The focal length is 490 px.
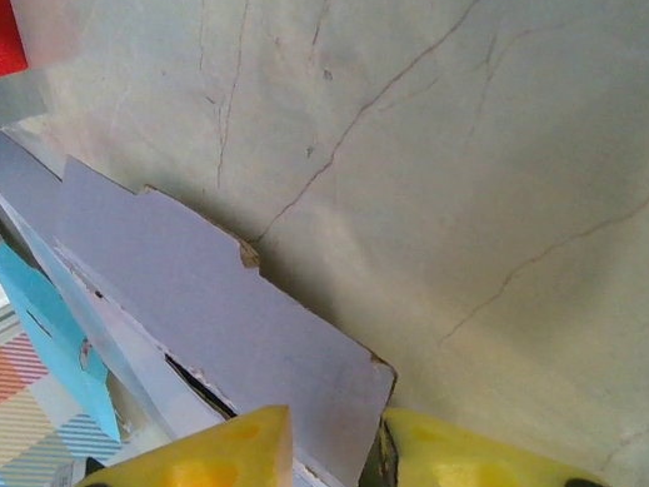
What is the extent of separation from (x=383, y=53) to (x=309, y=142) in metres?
0.023

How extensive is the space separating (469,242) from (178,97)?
0.072 m

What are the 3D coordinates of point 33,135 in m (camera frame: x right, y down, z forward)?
(-0.132, -0.049, 0.222)

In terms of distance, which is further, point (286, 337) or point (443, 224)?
point (286, 337)

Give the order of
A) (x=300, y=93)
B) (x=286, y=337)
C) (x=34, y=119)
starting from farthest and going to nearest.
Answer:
(x=34, y=119)
(x=286, y=337)
(x=300, y=93)

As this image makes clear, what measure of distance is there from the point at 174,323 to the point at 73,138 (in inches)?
3.71

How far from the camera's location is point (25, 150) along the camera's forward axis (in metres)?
0.249

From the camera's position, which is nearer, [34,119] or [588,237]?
[588,237]

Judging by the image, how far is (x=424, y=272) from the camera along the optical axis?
7.8 cm

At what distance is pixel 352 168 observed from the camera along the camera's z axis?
0.255ft

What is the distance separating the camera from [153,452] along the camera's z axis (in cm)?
7.2

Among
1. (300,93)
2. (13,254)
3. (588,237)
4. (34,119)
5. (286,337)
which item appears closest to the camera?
(588,237)

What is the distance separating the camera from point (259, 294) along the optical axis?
10.9 centimetres

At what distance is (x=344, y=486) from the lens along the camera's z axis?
100mm

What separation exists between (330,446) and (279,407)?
0.021 m

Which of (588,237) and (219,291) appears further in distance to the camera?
(219,291)

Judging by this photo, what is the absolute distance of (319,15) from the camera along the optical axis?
0.067 m

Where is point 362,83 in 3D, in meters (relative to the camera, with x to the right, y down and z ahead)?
(0.005, -0.022, 0.068)

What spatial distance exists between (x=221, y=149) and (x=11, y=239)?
473 mm

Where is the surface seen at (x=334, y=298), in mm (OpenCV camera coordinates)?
(2, 11, 101)

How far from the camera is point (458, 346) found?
0.080 meters

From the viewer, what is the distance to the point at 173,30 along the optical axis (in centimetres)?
9.5
